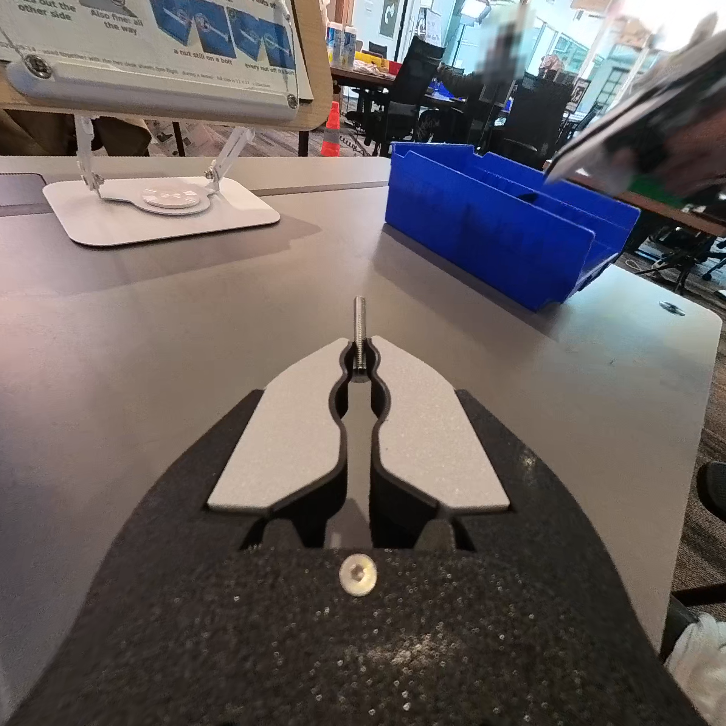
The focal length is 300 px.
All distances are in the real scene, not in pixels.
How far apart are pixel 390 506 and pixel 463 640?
0.031m

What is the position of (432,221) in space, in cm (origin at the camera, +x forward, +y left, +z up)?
(41.6, -9.5, 19.3)

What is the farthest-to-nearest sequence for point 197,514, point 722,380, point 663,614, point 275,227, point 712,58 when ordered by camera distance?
point 722,380, point 275,227, point 712,58, point 663,614, point 197,514

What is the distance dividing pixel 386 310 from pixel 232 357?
0.515 feet

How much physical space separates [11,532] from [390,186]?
1.600 feet

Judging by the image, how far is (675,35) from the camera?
406.1 cm

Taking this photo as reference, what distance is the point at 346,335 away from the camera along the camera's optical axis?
0.278m

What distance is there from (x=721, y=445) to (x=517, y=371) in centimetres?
180.4

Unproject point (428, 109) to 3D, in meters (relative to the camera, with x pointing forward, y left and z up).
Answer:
(3.224, -0.694, 2.679)

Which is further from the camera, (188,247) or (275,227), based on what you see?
(275,227)

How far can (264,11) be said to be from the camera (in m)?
0.287

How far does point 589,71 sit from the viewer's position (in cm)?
464.4

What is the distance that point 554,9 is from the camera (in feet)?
15.505

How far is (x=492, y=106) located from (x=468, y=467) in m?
3.561

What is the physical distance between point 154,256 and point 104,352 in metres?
0.134

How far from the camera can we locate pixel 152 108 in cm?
24.3

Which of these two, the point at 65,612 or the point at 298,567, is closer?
the point at 298,567

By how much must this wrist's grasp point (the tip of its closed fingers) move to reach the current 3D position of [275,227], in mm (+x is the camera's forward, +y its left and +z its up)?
(256, 113, 168)

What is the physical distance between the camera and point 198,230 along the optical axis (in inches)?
13.65

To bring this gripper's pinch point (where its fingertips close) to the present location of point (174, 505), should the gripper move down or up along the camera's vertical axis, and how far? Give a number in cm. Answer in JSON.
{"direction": "down", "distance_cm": 3.9}

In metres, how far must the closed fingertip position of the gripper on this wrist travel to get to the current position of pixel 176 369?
0.151

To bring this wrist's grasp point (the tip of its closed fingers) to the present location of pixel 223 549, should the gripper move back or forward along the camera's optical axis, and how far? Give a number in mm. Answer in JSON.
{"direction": "back", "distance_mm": 88}

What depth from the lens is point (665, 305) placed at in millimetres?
465

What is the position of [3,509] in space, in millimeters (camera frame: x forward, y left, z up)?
(144, 170, -69)

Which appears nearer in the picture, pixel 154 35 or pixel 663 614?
pixel 663 614

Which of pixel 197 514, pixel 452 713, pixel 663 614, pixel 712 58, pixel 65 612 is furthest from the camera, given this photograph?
pixel 712 58

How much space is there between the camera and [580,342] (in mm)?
345
